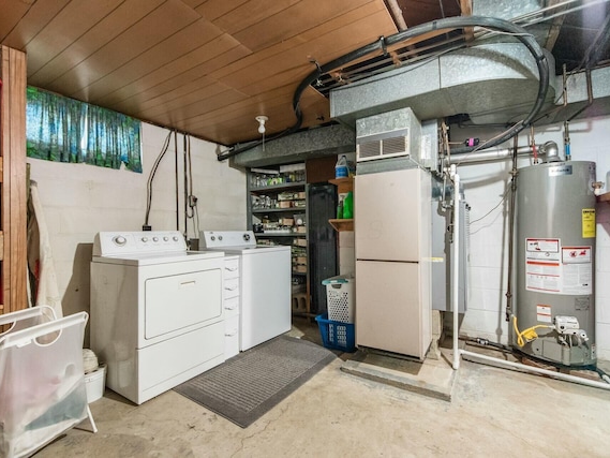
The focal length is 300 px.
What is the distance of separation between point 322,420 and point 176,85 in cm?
260

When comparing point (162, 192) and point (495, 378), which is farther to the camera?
point (162, 192)

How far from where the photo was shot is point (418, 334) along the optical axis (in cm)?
213

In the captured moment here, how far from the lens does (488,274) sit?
9.05 ft

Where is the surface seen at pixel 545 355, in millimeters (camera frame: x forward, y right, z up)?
(2230, 1845, -970)

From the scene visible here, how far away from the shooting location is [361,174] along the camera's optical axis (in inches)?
96.0

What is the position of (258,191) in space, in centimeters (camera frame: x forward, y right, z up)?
(438, -67, 55)

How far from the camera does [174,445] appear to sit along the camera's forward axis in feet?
5.36

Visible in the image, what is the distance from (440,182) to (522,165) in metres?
0.74

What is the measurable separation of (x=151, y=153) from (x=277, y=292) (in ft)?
6.45

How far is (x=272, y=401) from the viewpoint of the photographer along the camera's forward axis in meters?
1.99

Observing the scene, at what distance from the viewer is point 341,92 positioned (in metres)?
2.36

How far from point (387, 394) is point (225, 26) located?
8.26 ft

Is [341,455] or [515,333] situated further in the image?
[515,333]

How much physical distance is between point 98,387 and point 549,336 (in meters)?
3.32

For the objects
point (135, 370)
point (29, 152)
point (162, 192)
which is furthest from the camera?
point (162, 192)

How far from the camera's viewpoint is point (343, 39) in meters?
1.77

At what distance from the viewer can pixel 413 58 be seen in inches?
78.8

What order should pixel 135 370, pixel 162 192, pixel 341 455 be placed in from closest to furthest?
pixel 341 455, pixel 135 370, pixel 162 192

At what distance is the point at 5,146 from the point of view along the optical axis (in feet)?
6.09

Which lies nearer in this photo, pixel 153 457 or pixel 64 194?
pixel 153 457

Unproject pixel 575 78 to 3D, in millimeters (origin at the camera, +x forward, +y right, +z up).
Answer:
(2095, 1956, 1087)

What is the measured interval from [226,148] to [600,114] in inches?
151
